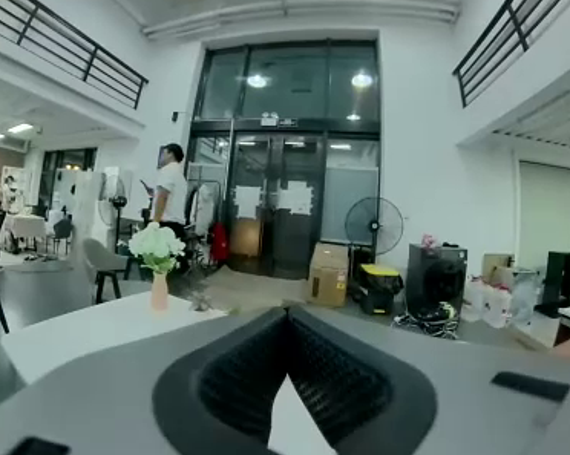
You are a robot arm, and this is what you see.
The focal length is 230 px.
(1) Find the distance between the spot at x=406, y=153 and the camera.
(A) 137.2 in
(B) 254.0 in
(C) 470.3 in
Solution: (A)
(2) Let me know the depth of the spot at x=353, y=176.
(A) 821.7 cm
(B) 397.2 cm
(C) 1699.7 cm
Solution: (B)
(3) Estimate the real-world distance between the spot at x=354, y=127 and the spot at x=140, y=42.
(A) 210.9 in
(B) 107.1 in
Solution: (A)
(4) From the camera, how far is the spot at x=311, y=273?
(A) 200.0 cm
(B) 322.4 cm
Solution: (B)
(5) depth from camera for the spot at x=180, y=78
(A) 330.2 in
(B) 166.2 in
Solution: (B)
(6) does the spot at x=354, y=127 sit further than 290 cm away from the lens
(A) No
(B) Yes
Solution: (B)
